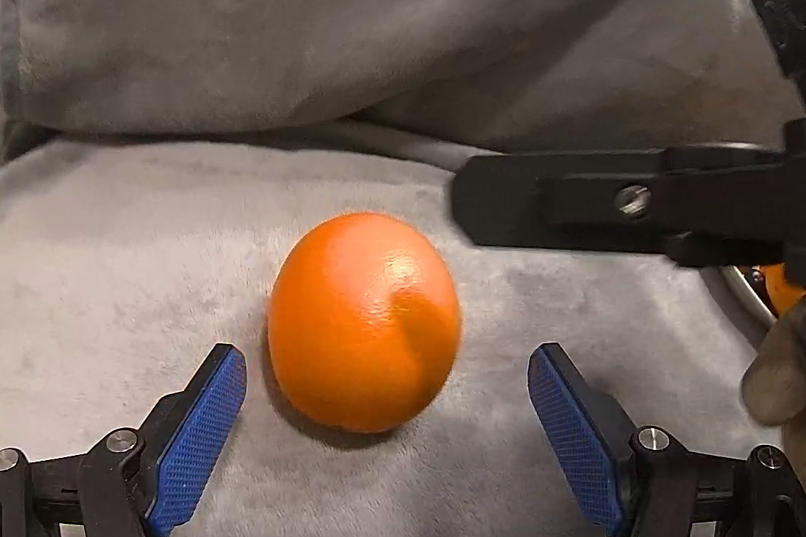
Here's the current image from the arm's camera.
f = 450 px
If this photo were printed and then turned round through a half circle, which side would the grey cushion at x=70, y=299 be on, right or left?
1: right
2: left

1

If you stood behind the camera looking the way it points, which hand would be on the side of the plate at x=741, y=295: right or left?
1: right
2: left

1

